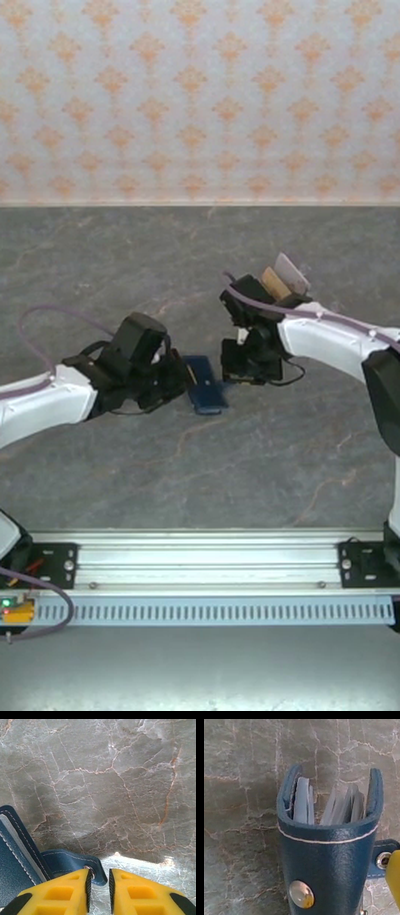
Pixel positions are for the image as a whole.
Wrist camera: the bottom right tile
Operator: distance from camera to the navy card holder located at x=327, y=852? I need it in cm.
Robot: 6.3 cm
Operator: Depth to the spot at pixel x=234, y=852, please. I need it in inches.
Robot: 5.3 in
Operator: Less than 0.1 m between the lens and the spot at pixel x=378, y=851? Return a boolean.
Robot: False
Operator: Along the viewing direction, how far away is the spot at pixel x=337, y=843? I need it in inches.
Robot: 2.5 in
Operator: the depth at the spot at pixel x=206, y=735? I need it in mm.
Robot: 123 mm
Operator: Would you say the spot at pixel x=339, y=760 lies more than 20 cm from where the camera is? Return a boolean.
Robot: False
